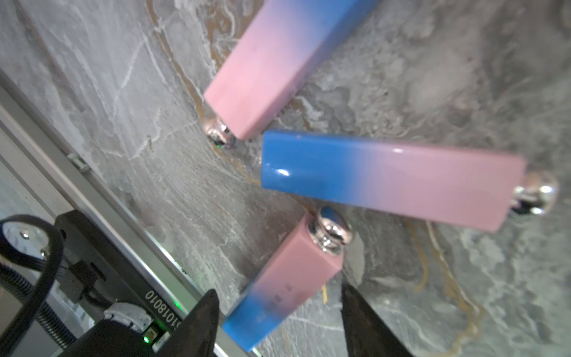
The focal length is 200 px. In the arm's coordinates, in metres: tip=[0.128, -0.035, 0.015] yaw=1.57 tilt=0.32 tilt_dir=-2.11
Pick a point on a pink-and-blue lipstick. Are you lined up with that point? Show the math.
Pink-and-blue lipstick: pixel (293, 265)
Spot straight below the gripper: (280, 295)
Error right in the image ≈ 0.008 m
Error up in the image ≈ 0.026 m
Image right, in the arm's axes = (cos(yaw), sin(yaw)) = (cos(1.57), sin(1.57)) = (0.001, 1.000)
Image up, in the arm's axes = (-sin(yaw), cos(yaw)) = (-1.000, 0.001)
Move = error right · image right + error up · image up = 0.008 · (0.001, 1.000) + 0.026 · (-1.000, 0.001) = (-0.026, 0.008) m
Goal = tip + move = (0.128, -0.035) + (-0.026, 0.008) = (0.102, -0.027) m
Length of the move = √((-0.026)² + 0.008²) = 0.027 m
Lined up (within 0.02 m)? 0.027 ≥ 0.02, so no
